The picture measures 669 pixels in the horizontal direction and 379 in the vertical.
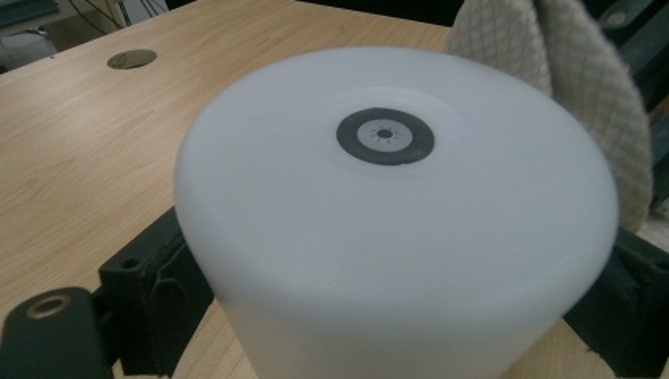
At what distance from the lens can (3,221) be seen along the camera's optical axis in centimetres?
20.6

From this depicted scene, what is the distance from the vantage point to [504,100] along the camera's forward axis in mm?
71

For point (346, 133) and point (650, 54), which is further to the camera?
point (650, 54)

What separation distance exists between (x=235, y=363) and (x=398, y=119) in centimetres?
13.6

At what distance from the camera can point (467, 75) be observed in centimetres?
7.6

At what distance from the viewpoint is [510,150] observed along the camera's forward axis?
2.40 inches

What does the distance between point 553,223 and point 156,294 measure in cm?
6.8

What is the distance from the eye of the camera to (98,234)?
0.199m

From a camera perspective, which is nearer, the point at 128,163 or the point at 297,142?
the point at 297,142

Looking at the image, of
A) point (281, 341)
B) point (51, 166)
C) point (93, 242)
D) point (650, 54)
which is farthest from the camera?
point (51, 166)

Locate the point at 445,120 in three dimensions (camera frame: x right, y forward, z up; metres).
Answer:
(0.021, 0.066, 0.013)

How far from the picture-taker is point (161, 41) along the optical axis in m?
0.398

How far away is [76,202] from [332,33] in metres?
0.324

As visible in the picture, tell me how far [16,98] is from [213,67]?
0.174 metres

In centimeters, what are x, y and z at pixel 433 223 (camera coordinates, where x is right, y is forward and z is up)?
(1.4, 4.9, -0.5)

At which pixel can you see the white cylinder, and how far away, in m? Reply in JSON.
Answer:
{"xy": [395, 213], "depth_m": 0.050}

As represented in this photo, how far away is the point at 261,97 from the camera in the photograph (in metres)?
0.071

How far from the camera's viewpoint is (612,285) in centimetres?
6.0
